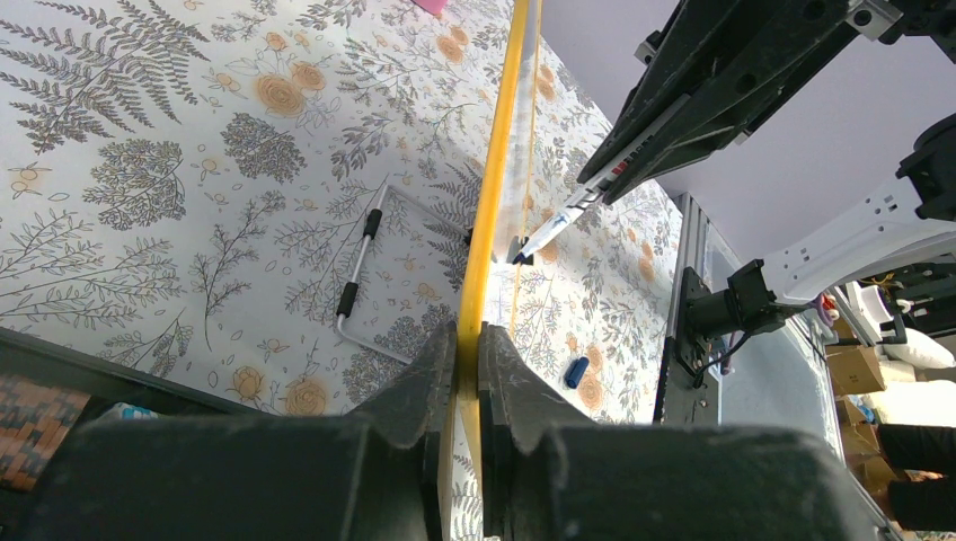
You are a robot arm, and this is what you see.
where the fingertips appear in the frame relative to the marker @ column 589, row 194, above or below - below
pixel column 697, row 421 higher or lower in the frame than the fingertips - lower
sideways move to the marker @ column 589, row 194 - right 55 millimetres
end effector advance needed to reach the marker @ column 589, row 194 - 102 millimetres
